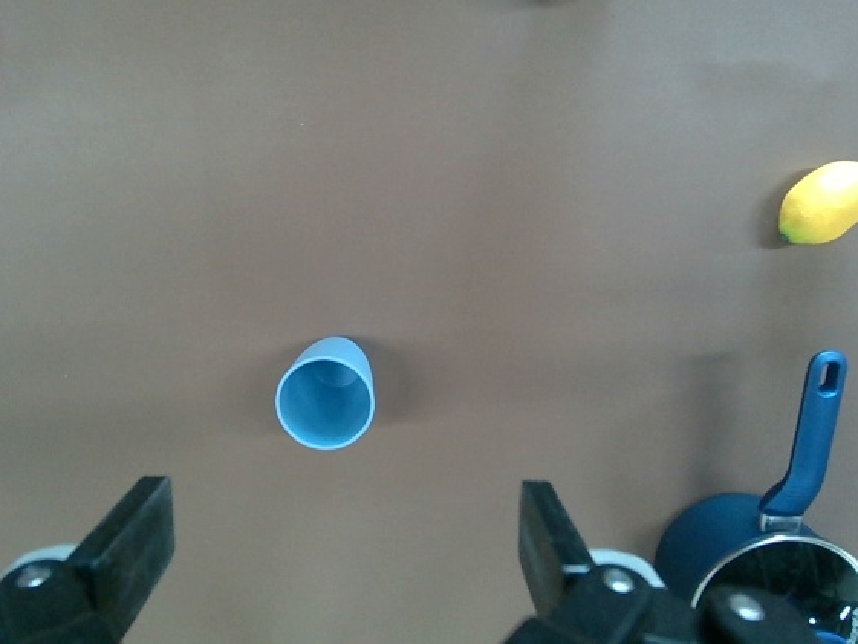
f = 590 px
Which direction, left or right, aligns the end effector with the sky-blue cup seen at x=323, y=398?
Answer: Left, judging by the image.
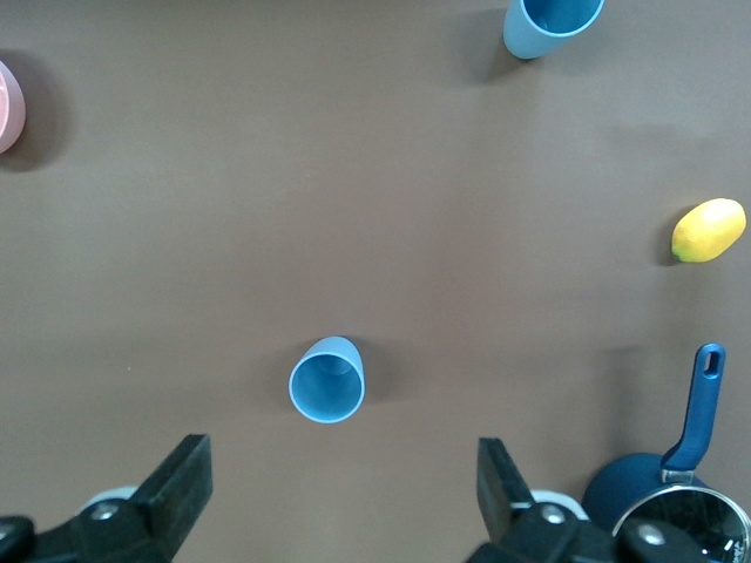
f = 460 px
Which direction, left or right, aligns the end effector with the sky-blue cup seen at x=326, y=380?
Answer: Left, judging by the image.
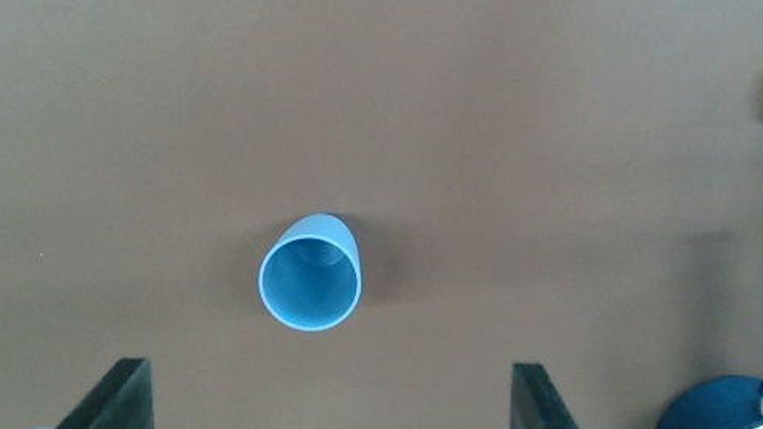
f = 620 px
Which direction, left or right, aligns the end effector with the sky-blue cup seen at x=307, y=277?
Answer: Left, judging by the image.
